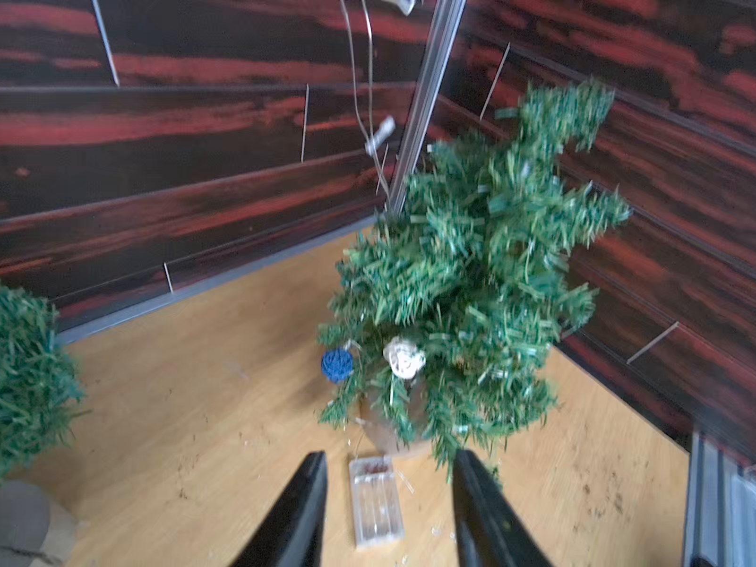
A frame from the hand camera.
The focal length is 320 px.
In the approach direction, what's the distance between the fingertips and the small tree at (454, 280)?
The small tree at (454, 280) is 15.2cm ahead.

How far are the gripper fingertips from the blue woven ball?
Roughly 20.9cm.

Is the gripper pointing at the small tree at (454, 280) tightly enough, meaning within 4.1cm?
no

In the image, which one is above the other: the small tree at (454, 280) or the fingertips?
The small tree at (454, 280) appears above the fingertips in the image.

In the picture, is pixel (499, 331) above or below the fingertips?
Pixel (499, 331) appears above the fingertips in the picture.

